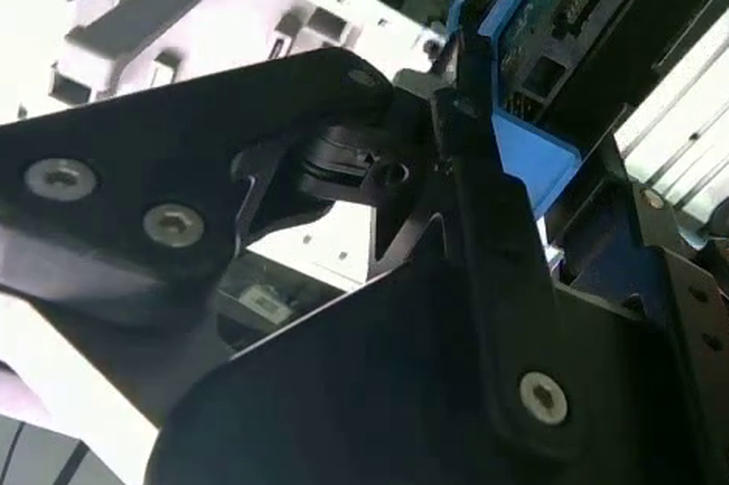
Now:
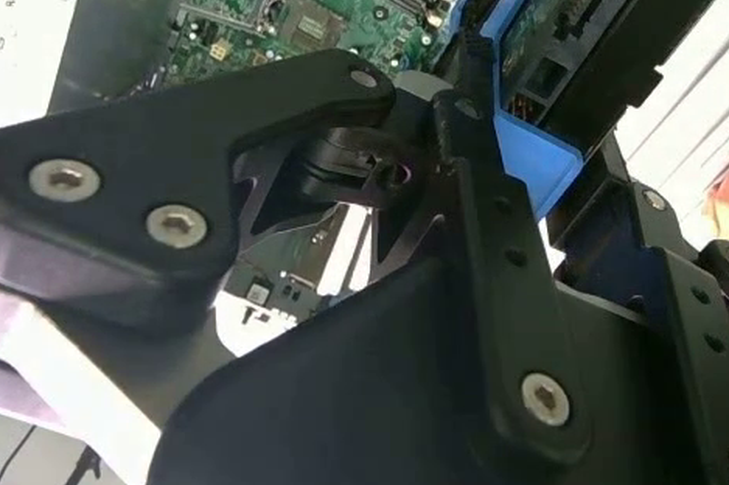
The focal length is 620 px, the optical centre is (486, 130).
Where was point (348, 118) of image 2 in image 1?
on the gripper
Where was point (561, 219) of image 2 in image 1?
moved
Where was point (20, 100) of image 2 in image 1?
out of view
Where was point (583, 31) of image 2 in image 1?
moved
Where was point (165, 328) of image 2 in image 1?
on the gripper
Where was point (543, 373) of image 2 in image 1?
on the gripper
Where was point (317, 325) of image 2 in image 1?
on the gripper
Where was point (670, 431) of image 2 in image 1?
on the gripper
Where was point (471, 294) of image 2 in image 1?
on the gripper
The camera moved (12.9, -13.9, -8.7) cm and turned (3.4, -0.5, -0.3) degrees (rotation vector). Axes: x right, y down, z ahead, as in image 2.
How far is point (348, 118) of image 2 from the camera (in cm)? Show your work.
Same point in image 1: it moves with the camera, so can't triangulate
Depth by eye ≈ 10.3 cm
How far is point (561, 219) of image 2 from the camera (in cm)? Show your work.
Same point in image 1: it moved, so can't triangulate
Depth by eye ≈ 13.2 cm
